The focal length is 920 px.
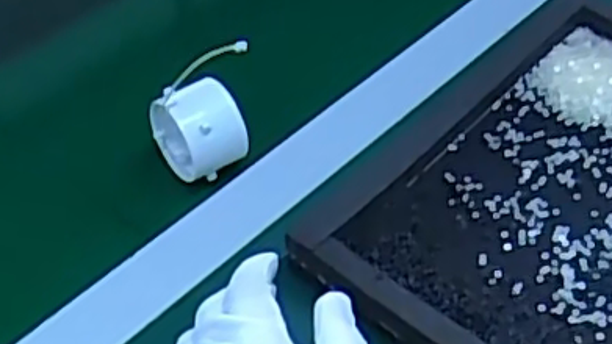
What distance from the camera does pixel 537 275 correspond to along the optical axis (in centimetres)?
46.4

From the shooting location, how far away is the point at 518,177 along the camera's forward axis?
514 mm

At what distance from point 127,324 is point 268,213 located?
3.88 inches

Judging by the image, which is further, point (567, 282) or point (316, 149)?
point (316, 149)

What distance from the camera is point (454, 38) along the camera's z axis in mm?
609

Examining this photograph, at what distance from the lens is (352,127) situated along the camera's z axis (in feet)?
1.797

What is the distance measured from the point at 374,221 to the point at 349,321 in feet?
0.242

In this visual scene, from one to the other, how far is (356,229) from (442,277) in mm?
50

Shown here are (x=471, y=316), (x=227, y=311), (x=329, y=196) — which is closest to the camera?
(x=227, y=311)

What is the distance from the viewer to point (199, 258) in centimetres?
47.9

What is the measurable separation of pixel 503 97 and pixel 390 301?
18.0cm

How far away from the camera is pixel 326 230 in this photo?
1.528 ft

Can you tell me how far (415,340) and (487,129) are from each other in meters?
0.162

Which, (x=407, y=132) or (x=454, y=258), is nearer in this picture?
(x=454, y=258)

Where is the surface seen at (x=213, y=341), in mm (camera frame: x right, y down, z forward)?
(-39, 72, 383)

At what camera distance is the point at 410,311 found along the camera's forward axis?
0.430 metres

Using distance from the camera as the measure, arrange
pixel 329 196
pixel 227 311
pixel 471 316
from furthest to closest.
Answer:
pixel 329 196 > pixel 471 316 > pixel 227 311

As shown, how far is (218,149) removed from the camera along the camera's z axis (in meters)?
0.508

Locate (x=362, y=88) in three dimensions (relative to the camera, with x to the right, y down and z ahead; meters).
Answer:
(0.035, -0.052, 0.575)

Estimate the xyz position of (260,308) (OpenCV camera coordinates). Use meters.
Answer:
(-0.019, 0.058, 0.384)

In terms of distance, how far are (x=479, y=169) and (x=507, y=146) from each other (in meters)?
0.025

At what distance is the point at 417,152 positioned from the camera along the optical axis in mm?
522

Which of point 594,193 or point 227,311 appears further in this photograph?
point 594,193
